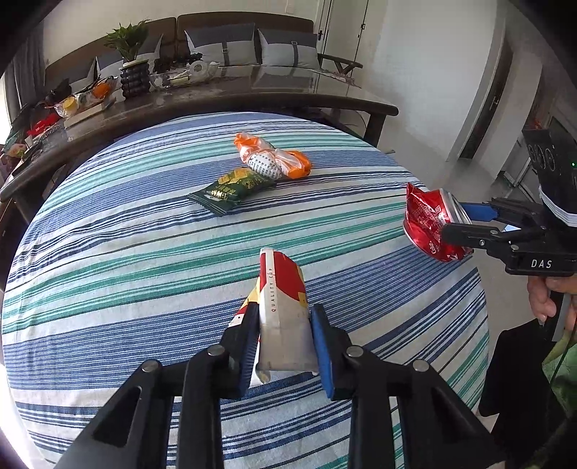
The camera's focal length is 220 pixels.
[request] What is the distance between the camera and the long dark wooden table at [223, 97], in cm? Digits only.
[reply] 39.9
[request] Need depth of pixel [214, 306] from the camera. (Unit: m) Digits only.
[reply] 0.155
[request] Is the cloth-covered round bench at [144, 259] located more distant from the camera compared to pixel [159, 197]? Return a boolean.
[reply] False
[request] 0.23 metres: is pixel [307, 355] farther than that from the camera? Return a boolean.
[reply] False
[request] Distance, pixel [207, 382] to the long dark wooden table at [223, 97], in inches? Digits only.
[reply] 20.7
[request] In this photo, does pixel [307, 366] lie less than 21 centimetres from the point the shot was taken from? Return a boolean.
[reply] True
